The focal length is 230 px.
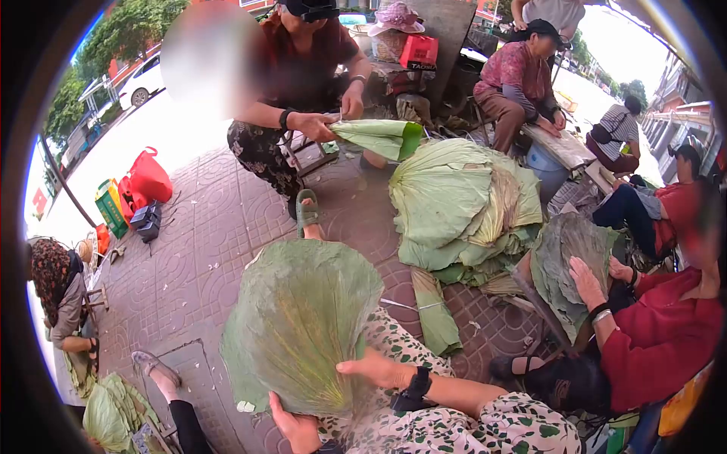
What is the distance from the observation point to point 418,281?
0.812 meters

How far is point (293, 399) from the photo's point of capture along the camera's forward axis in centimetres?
32.1

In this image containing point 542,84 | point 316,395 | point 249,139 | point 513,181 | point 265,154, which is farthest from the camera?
point 542,84

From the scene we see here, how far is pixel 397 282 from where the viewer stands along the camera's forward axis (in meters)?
0.857

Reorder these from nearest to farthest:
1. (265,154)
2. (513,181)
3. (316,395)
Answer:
1. (316,395)
2. (265,154)
3. (513,181)

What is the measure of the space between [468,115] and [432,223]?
44.89 inches

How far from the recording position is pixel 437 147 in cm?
92.6

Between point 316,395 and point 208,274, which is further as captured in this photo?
point 208,274

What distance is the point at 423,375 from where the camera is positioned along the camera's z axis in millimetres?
360

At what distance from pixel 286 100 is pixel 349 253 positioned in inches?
28.23

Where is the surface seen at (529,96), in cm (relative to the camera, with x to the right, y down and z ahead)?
(82.1, -78.1, 91.7)

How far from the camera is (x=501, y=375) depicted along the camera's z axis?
0.653 metres

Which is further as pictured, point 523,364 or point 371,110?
point 371,110

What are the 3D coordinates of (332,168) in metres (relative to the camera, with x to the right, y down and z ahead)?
(-0.258, -0.372, 1.194)

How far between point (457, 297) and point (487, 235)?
0.898 ft

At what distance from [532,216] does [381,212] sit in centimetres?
64.6

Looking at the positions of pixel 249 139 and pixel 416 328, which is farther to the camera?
pixel 416 328

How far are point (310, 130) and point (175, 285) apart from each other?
950mm

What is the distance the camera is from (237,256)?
866mm

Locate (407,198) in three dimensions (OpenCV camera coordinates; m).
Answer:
(0.098, -0.144, 0.853)

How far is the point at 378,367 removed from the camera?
0.355 metres

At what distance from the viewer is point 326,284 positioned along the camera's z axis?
435 mm

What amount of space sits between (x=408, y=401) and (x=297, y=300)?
0.908ft
